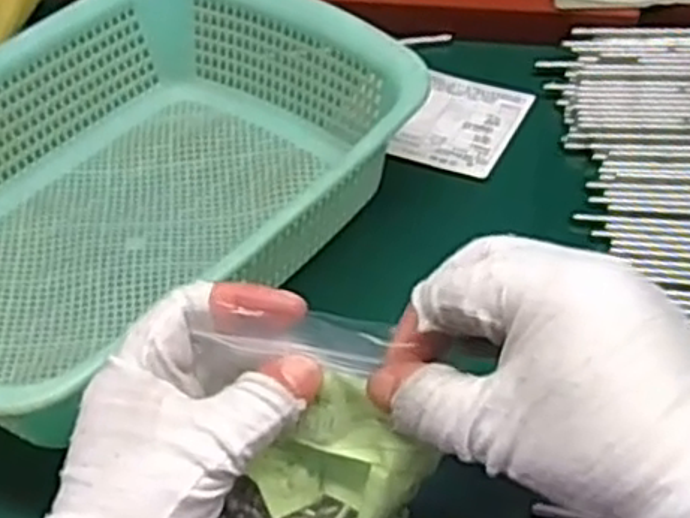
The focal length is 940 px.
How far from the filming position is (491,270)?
29.7 centimetres

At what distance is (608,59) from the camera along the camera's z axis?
0.607 metres

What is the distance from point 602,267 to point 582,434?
0.175ft

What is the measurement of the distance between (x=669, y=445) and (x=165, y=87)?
17.00 inches

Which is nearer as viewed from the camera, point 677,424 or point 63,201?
point 677,424

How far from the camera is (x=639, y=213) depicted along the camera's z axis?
51.9 cm

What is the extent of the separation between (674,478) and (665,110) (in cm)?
34.6

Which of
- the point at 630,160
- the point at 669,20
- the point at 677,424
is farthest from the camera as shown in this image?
the point at 669,20

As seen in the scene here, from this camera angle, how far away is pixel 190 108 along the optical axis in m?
0.600

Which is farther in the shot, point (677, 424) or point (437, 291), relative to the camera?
point (437, 291)

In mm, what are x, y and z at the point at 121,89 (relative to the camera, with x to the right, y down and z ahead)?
(-139, -105, 588)

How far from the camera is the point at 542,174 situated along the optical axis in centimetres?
55.1

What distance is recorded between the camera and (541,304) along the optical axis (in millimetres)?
283

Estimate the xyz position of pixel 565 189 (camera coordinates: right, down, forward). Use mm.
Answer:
(123, -38, 541)

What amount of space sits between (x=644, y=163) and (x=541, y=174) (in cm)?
5.6

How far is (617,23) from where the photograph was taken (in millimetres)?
622

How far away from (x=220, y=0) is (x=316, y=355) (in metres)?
0.309

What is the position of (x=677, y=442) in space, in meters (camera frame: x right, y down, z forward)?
(0.091, 0.050, 0.260)

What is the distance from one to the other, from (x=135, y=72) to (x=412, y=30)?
194 mm

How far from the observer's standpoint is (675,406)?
0.870 feet

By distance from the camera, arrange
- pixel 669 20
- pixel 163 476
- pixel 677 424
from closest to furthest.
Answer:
pixel 677 424, pixel 163 476, pixel 669 20

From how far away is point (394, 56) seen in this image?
50.4 centimetres
